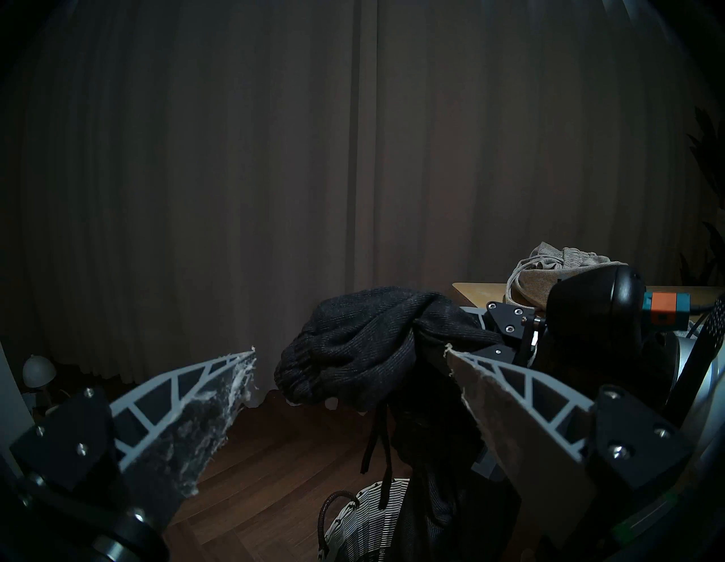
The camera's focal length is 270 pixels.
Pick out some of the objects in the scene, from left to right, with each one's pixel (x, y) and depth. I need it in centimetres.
- beige curtain: [197, 176], 96.5 cm
- white woven basket: [364, 532], 54.8 cm
- beige drawstring bag: [533, 278], 39.9 cm

